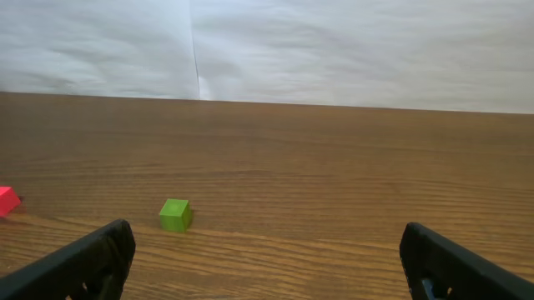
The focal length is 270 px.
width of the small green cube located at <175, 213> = 35 millimetres
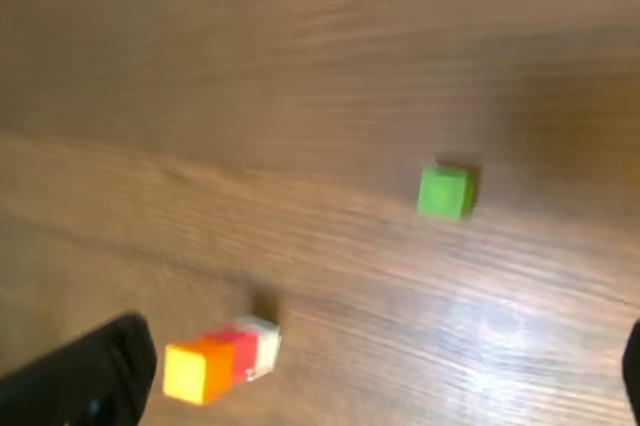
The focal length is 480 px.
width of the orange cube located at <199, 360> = 40 millimetres
